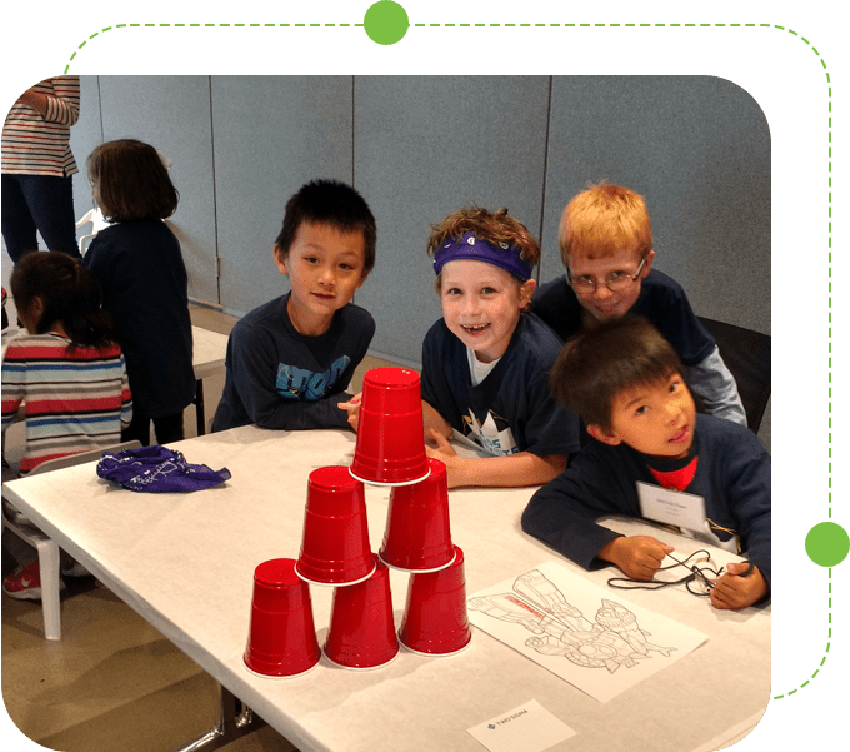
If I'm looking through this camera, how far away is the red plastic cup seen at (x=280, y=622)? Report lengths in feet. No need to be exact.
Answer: 5 feet.
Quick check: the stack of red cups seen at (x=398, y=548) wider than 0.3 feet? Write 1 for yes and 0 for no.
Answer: 1
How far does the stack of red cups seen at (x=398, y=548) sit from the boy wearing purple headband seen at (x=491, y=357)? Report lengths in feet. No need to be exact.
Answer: 1 foot.
